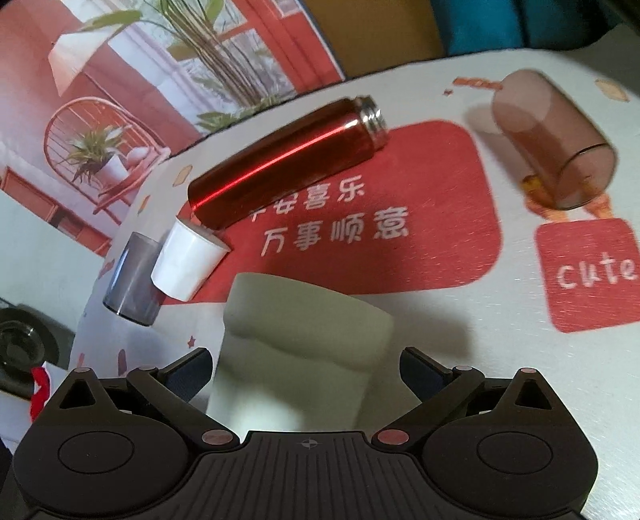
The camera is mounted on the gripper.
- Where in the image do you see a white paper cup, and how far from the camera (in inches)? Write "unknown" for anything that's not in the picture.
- (188, 260), 10.3 inches
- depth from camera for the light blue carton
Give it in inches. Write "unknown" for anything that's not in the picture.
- unknown
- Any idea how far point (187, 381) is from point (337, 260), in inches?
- 6.0 inches
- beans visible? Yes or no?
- no
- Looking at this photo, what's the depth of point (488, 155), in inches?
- 8.0 inches
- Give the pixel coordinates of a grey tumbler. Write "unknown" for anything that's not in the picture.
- (134, 280)
